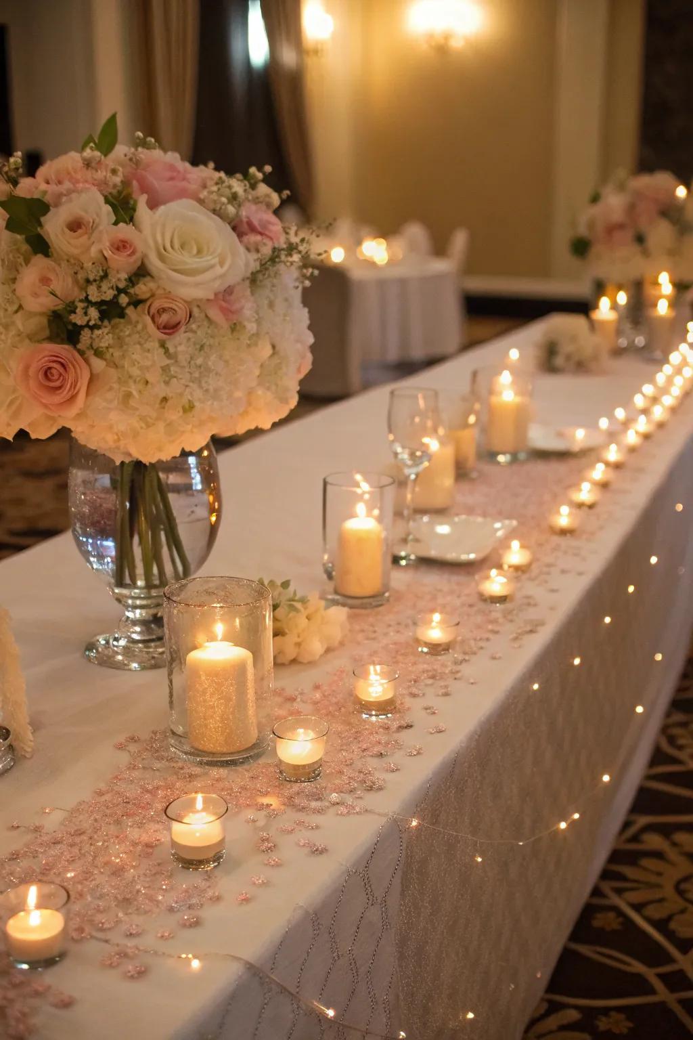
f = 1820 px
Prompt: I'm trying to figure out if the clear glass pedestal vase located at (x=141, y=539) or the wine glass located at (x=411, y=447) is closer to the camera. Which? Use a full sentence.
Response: The nearer to the camera, of the clear glass pedestal vase located at (x=141, y=539) and the wine glass located at (x=411, y=447), is the clear glass pedestal vase.

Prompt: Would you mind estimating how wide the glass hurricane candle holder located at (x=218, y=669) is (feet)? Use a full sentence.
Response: For the glass hurricane candle holder located at (x=218, y=669), the width is 0.3 ft.

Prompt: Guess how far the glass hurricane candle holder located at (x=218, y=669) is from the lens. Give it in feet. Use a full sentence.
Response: The range from the camera to the glass hurricane candle holder located at (x=218, y=669) is 4.8 ft.

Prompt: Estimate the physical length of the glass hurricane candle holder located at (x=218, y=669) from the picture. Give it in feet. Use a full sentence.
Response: The maximum extent of the glass hurricane candle holder located at (x=218, y=669) is roughly 0.5 ft.

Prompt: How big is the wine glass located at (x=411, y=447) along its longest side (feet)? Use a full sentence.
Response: The maximum extent of the wine glass located at (x=411, y=447) is roughly 0.7 ft.

